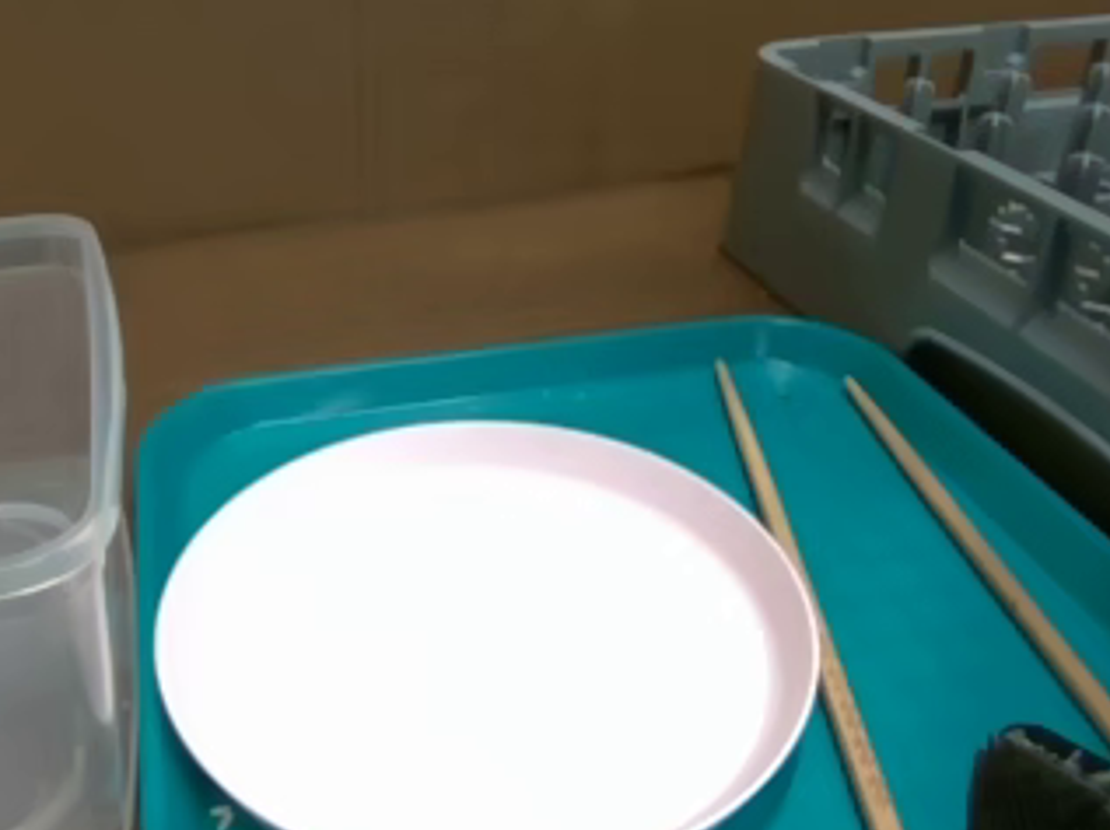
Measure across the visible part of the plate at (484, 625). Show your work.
True size ~ 18.3 cm
Edge pixels: (168, 714), (808, 595)
Apparent size = sqrt((808 - 168)**2 + (714 - 595)**2) = 651 px
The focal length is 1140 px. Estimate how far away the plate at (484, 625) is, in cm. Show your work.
Depth = focal length * true size / apparent size = 1140 * 18.3 / 651 = 32.0 cm
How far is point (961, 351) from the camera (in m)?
0.430
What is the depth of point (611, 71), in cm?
63.6
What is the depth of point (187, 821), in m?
0.283
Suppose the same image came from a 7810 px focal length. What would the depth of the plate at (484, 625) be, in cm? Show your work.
Depth = focal length * true size / apparent size = 7810 * 18.3 / 651 = 219.5 cm
